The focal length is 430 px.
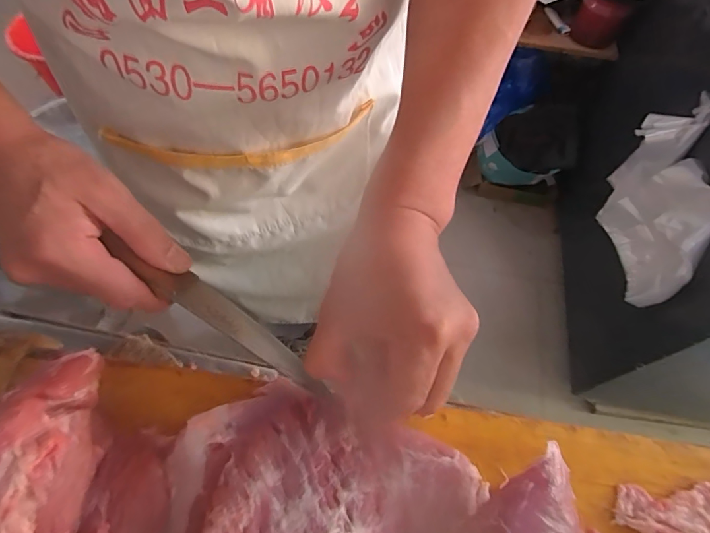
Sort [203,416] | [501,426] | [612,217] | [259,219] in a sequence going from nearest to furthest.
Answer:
[203,416] → [501,426] → [259,219] → [612,217]

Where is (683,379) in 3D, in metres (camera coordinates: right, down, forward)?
(0.960, 0.323, 1.256)

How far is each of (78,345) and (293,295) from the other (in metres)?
0.37

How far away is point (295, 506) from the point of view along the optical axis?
247mm

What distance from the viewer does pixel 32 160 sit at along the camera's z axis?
0.873 ft

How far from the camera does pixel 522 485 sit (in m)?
0.25

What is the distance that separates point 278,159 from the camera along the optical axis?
39.4cm

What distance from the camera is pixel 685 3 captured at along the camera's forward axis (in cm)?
92.9

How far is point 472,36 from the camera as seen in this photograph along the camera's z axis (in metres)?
0.26

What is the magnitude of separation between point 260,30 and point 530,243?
3.965 ft

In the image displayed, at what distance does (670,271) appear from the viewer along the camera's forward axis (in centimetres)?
75.6

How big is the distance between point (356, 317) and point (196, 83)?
20.2 centimetres

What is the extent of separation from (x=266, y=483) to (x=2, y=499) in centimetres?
12.1

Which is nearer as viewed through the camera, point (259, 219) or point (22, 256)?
point (22, 256)

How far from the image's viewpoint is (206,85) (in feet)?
0.99

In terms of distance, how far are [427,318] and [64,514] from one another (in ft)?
0.69

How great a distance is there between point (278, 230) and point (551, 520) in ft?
1.33

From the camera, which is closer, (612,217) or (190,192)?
(190,192)

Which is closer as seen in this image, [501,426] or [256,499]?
[256,499]

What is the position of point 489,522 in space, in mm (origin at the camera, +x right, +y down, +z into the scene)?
(73, 136, 243)

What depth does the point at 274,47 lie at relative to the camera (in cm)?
28.4

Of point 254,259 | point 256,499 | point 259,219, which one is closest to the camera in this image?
point 256,499

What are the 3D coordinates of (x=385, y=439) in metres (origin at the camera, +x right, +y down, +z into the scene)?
(0.019, 0.104, 0.275)
